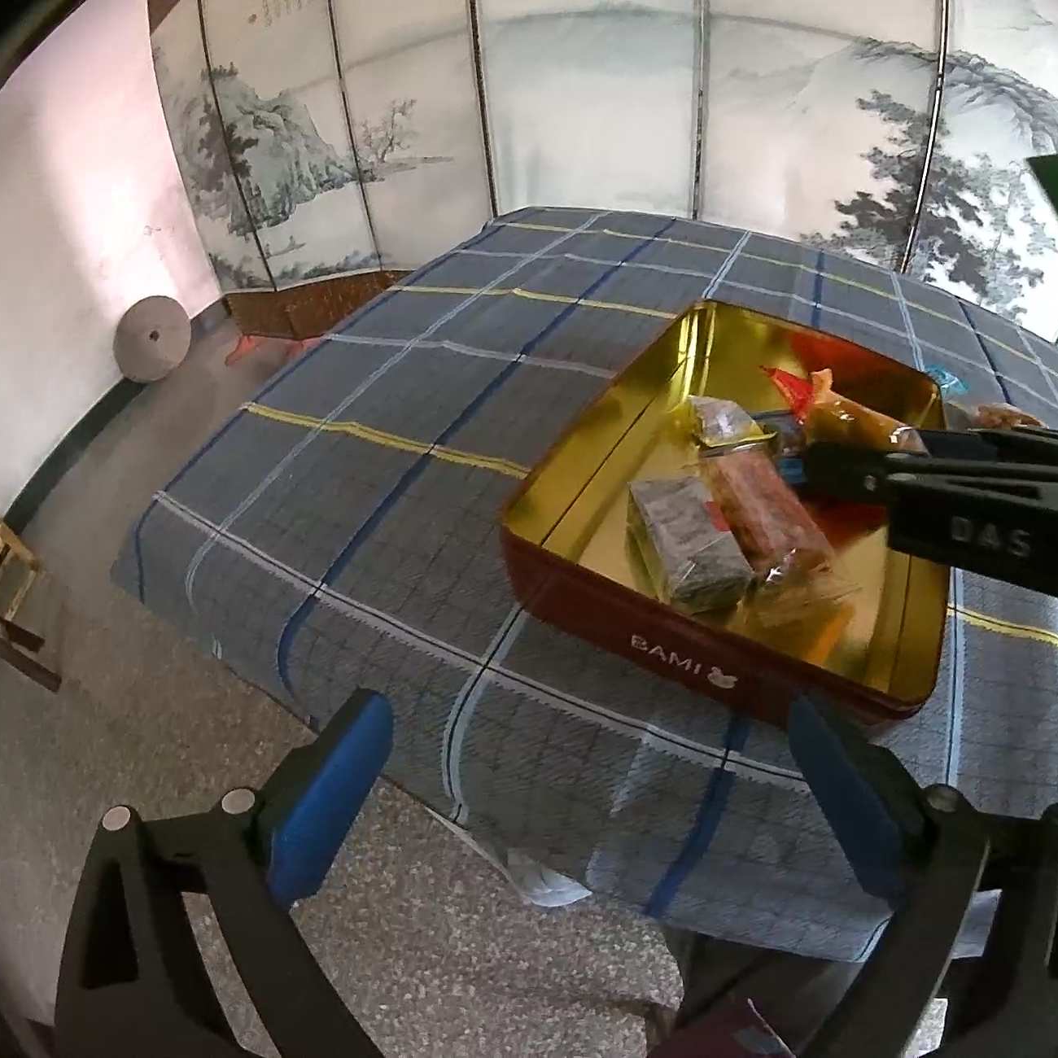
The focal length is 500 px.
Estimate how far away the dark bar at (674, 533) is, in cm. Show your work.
Real span ≈ 6.8 cm
Opposite edges: (646, 480), (717, 612)
Apparent span = √((717 − 646)² + (612 − 480)²) = 150 px
Depth = focal length × real span / apparent span = 500 × 6.8 / 150 = 22.7 cm
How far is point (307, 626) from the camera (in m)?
0.219
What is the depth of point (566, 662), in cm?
20.8
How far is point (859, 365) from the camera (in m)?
0.284
